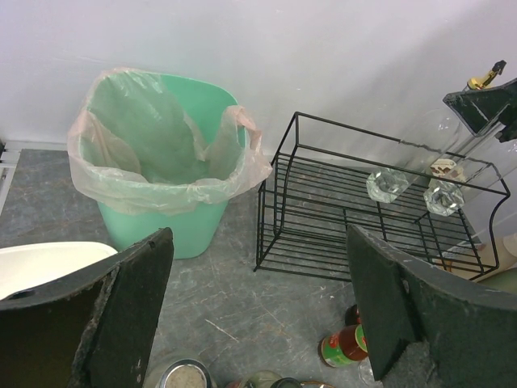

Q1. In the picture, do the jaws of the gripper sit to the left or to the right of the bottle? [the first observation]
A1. left

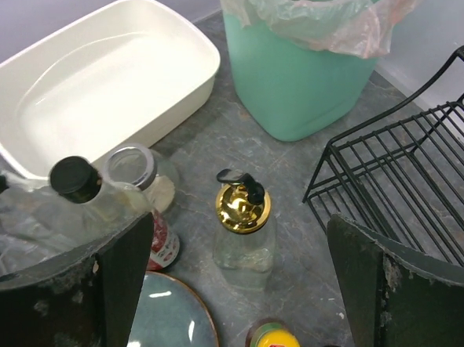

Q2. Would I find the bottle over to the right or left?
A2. left

